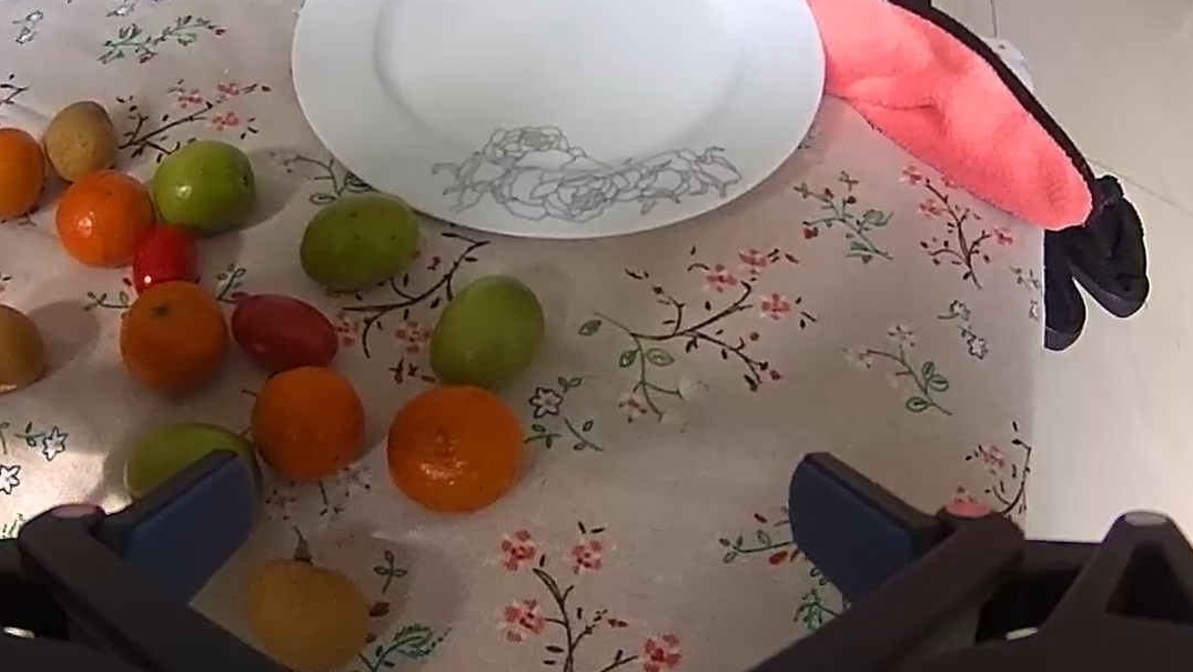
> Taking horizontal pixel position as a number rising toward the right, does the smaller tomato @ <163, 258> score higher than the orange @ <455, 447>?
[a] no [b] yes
[a] no
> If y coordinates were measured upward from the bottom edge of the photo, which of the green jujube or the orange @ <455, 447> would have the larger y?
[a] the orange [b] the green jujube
[b] the green jujube
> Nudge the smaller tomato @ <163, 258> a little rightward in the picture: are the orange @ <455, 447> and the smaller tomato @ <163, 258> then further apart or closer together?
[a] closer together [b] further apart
[a] closer together
